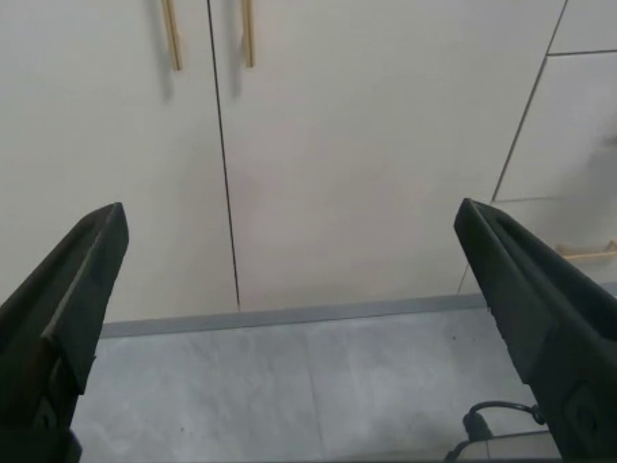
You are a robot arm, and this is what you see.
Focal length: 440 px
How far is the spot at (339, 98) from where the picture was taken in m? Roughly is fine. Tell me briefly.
About 0.56 m.
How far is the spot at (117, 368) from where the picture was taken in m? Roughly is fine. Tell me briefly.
About 0.81 m.
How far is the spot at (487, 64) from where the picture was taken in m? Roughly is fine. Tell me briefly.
About 0.56 m.
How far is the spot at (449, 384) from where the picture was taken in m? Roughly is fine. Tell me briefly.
About 0.83 m.
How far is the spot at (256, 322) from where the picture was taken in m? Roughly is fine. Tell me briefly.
About 0.89 m.
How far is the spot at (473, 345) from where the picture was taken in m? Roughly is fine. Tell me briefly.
About 0.90 m.
